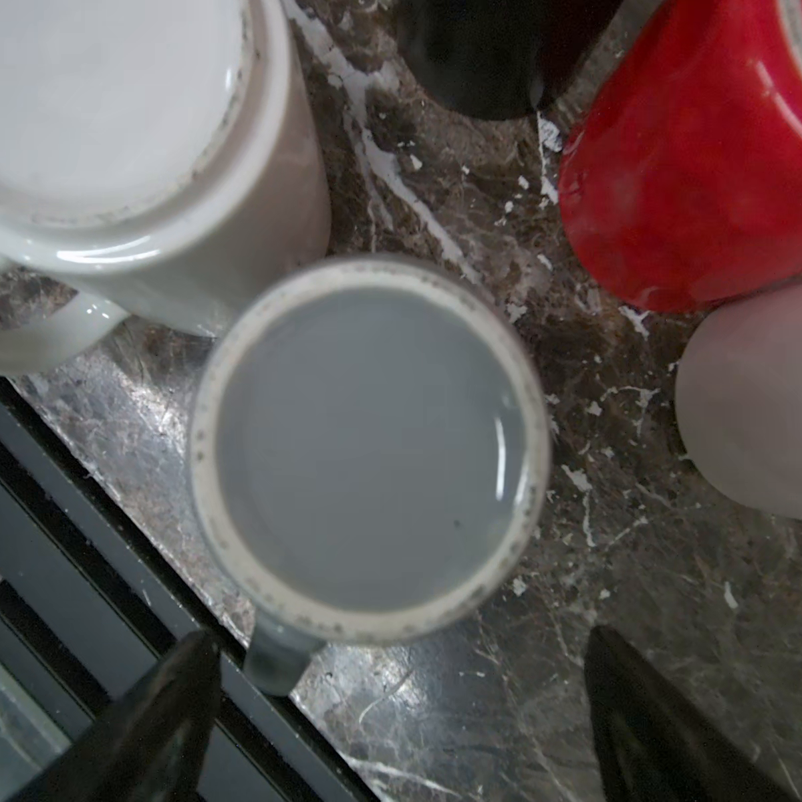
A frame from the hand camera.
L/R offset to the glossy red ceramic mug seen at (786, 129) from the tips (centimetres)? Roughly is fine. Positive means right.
8
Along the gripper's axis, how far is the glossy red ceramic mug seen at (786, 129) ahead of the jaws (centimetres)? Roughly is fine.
4
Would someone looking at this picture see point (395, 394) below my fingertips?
no
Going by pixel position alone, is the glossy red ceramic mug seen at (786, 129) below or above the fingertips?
above
